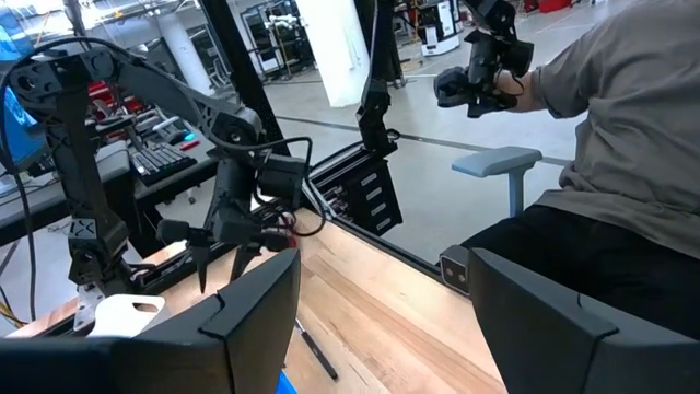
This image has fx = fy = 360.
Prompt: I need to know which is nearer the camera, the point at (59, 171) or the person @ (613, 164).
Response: point at (59, 171)

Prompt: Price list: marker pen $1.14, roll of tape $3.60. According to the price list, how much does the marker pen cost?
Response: The marker pen costs $1.14.

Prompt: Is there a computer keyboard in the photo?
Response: Yes, there is.

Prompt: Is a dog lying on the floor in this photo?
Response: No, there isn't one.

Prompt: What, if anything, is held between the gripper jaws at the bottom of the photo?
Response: The gripper isn't holding anything; its jaws are open.

